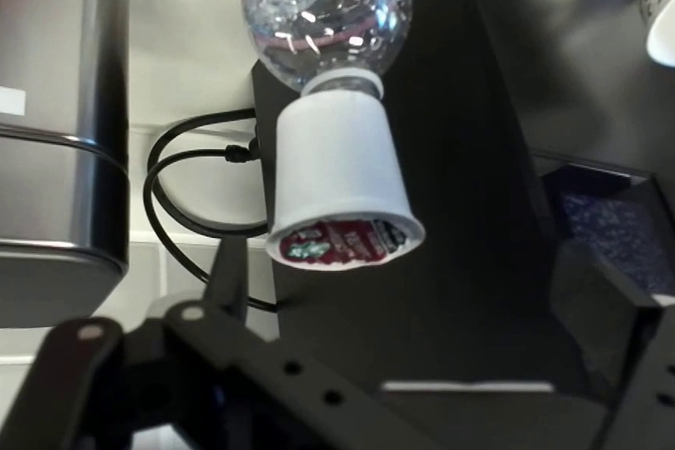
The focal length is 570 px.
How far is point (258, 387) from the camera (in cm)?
8.7
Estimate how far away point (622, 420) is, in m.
0.08
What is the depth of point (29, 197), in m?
0.22
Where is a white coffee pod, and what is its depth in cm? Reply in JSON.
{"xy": [347, 225], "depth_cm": 16.8}
